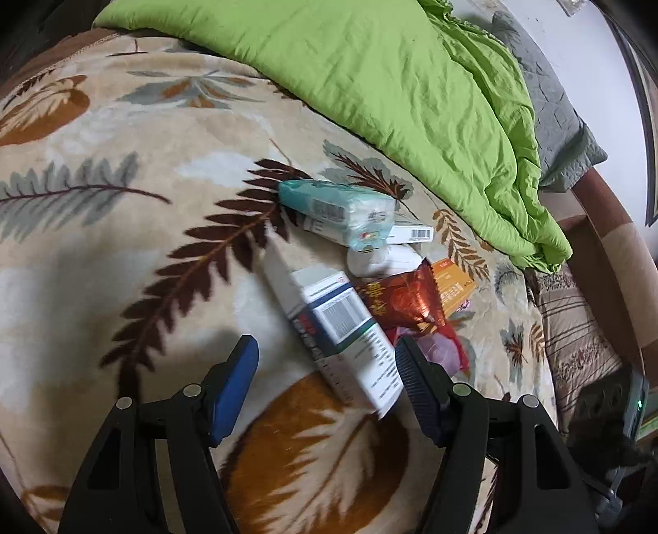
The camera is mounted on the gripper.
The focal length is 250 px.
Q: distance between the rumpled green quilt near <370, 74> and the orange box near <455, 284>? (Unit: centimeters) A rough figure will do. Return JSON.
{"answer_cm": 33}
Q: distance between the surface at <453, 110> and the flat white box near <411, 232>? (Unit: centimeters) A rough figure will do. Return JSON.
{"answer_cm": 39}
Q: distance between the red foil wrapper near <401, 300> and the leaf-patterned blanket near <123, 255>? (Unit: centimeters) A rough figure will do. Return JSON.
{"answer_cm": 17}
Q: distance between the crumpled white tissue near <383, 259> and the surface at <199, 432>? (Unit: centimeters) A rough figure will do. Return JSON.
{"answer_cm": 16}
